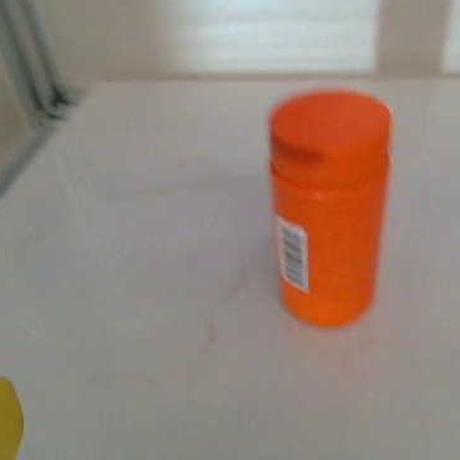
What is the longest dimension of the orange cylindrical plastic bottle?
About 12 cm.
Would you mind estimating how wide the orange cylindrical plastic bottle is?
About 5 cm.
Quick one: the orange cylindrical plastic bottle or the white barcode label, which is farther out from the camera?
The white barcode label.
